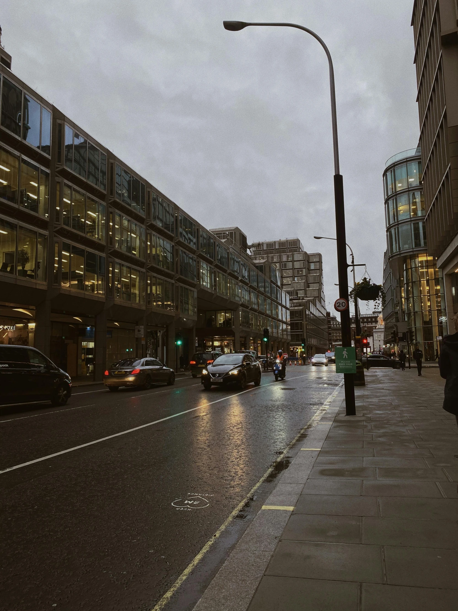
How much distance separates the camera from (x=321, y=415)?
1160cm

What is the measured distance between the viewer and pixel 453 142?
22.8 meters

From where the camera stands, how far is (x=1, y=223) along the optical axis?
23297 mm

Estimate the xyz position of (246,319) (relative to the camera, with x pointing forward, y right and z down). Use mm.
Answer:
(69312, 2599, 2183)

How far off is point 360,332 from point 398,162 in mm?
27035

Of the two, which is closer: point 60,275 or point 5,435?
point 5,435

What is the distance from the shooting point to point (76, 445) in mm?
8078

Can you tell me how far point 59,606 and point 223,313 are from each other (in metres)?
63.0

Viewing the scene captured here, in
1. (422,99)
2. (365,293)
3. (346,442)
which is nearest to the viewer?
(346,442)

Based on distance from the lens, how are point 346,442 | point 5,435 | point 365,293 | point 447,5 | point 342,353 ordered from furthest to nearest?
1. point 447,5
2. point 365,293
3. point 342,353
4. point 5,435
5. point 346,442

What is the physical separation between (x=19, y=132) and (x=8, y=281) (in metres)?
8.15

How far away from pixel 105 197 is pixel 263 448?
93.5 feet

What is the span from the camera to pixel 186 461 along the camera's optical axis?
6867 mm

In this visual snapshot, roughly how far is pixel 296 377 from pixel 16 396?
1960 cm

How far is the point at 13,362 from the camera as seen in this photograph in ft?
43.7

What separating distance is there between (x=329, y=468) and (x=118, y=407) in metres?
9.29

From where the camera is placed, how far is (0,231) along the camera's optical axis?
76.2 feet

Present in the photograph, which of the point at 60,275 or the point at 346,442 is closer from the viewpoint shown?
the point at 346,442

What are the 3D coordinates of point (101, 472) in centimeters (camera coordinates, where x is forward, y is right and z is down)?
(627, -174, 227)

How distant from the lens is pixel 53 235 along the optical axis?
88.9 feet

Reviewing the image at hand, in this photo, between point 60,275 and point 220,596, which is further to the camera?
point 60,275

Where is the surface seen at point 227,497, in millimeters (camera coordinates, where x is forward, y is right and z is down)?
(5176, -14, 2166)

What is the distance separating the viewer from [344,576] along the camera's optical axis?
300 centimetres
